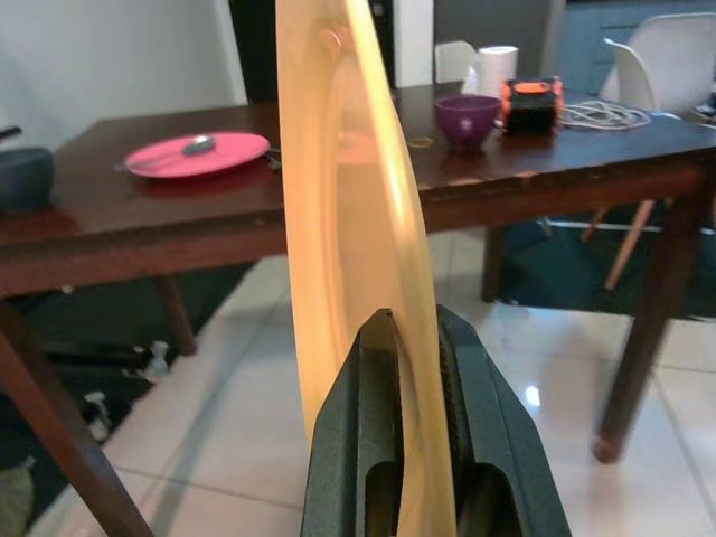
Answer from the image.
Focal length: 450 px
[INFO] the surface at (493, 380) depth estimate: 0.077 metres
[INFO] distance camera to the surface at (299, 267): 0.201 metres
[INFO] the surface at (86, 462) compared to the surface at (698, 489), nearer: the surface at (86, 462)
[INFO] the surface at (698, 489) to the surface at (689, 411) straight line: 0.198 metres
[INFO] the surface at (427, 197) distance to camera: 0.510 metres
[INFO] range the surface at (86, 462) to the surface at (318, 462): 0.720 metres
